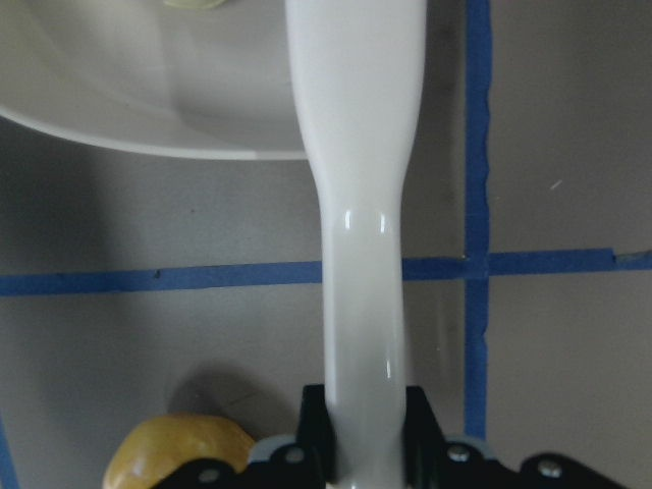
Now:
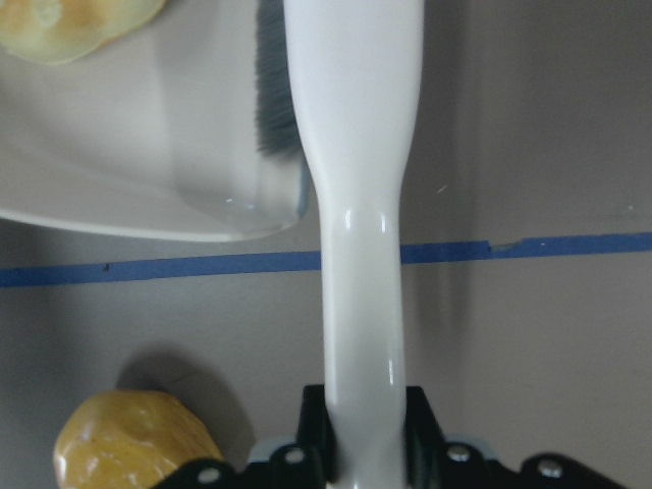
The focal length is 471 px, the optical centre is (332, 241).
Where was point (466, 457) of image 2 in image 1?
on the gripper
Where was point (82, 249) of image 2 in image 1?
[131, 253]
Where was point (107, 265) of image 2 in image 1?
[158, 271]
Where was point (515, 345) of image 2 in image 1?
[638, 374]
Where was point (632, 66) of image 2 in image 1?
out of view
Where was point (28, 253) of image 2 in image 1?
[72, 257]
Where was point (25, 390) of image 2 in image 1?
[72, 406]
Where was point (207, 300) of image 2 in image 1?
[270, 312]
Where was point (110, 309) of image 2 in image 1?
[162, 320]
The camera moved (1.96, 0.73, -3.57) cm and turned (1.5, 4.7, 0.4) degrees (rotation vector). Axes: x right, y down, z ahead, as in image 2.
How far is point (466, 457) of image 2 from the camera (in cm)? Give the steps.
Match in image 1: it moves with the camera, so can't triangulate
Estimated depth ≈ 11.0 cm
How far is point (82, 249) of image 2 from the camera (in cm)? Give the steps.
Match in image 1: (131, 253)
Lens distortion: small
With the camera's turn undone = (131, 253) rotated by (-1.5, -4.7, -0.4) degrees = (83, 268)
Disparity in y = 268 − 249 = 19 px
Pixels from centre = 268 − 241 = 27 px
Depth = (focal length × move down − pixels from centre × move ahead) ÷ disparity = (471 × 0.73 − 27 × (-3.57)) ÷ 19 = (343.83 − (-96.39)) ÷ 19 = 440.22 ÷ 19 = 23.2 cm
